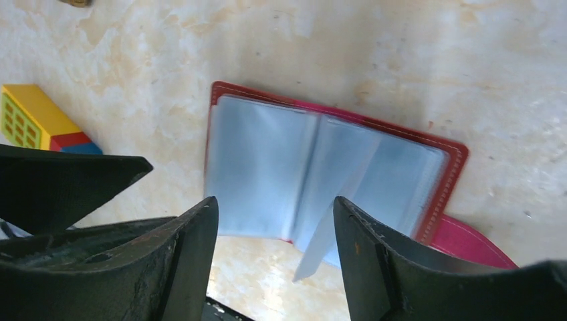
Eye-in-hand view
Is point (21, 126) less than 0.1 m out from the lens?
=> No
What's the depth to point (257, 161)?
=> About 188 mm
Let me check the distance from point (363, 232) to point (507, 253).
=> About 112 mm
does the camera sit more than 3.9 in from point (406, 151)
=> Yes
